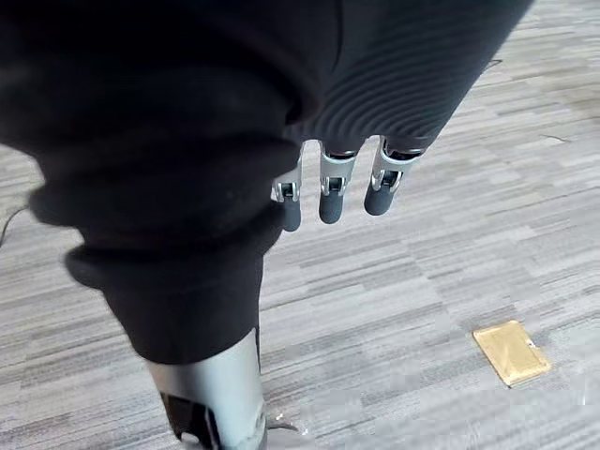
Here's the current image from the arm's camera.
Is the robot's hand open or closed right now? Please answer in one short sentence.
The hand is open, with its fingers extended.
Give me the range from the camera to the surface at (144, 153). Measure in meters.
0.042 meters.
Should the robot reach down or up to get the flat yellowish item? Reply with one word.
Down
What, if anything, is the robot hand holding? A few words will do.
Nothing, it's empty
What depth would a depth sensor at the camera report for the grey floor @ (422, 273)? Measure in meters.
0.711 meters.
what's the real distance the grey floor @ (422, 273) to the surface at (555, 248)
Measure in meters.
0.384 meters.
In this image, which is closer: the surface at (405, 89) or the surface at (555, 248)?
The surface at (405, 89).
